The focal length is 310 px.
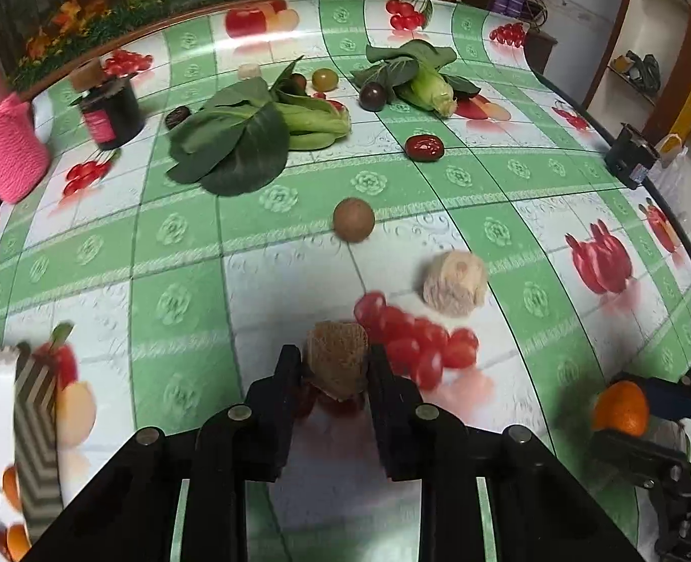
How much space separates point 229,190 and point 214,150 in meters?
0.03

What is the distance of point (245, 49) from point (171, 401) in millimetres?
374

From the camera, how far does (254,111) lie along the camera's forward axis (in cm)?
17.8

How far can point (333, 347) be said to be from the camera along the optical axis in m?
0.11

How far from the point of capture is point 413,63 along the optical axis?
0.22m

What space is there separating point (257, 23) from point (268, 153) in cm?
24.7

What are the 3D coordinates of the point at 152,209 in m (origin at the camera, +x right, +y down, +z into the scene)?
(-0.128, -0.047, 0.173)

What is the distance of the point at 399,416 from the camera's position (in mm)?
80

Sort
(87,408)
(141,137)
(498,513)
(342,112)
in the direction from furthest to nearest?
(141,137) → (342,112) → (87,408) → (498,513)

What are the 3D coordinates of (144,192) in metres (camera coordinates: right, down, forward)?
(-0.143, -0.062, 0.182)

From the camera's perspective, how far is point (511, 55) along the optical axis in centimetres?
35.2

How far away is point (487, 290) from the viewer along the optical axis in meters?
0.16

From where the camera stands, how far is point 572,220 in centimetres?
19.6

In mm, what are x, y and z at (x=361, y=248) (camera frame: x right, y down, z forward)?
(9, -18, 166)

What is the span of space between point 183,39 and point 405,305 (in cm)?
39.1

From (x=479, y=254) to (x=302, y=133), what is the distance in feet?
0.45

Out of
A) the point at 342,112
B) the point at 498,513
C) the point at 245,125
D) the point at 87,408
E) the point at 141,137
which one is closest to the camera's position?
the point at 498,513

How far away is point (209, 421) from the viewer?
0.240 ft

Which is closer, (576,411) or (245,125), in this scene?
(576,411)

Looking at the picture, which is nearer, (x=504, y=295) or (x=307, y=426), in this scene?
(x=307, y=426)

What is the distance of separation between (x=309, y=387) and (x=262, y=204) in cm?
11.0

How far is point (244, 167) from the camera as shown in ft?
0.60

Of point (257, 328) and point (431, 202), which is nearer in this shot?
point (257, 328)
